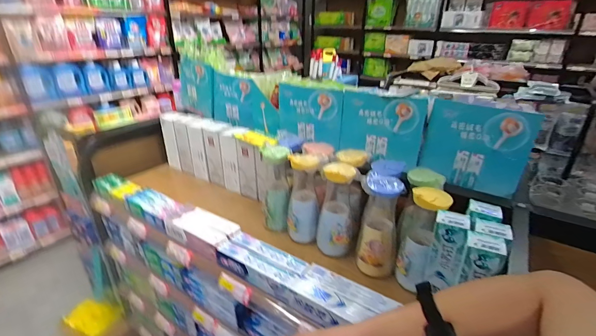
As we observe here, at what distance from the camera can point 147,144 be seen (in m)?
1.236

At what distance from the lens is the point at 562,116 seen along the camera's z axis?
175.2cm

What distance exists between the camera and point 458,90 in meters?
2.345

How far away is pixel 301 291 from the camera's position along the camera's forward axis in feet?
2.010

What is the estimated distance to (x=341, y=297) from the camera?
59.7 cm

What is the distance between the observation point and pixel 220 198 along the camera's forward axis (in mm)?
1085

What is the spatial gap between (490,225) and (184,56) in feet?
3.762

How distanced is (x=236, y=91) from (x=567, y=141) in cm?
197.4

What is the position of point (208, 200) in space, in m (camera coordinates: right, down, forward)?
(-0.320, 0.117, 1.097)

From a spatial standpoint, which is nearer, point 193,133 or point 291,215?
point 291,215

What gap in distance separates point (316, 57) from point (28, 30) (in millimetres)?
2084

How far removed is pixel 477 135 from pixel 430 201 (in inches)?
9.70

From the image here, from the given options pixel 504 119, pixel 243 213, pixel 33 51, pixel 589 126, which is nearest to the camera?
pixel 504 119

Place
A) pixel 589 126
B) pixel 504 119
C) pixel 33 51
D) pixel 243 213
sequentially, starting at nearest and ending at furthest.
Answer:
pixel 504 119, pixel 243 213, pixel 589 126, pixel 33 51

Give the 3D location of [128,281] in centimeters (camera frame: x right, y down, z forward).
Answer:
(-65.4, 44.0, 118.6)

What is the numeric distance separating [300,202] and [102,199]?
0.709 metres

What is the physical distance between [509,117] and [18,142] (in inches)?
114.17

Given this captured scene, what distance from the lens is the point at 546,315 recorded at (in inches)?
14.21

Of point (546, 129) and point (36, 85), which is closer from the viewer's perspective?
point (546, 129)

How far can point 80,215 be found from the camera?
1.242 meters

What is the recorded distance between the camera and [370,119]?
83.1 centimetres

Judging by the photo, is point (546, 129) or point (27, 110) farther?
point (27, 110)

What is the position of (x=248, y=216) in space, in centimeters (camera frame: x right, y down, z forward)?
(-15.9, 15.5, 98.7)
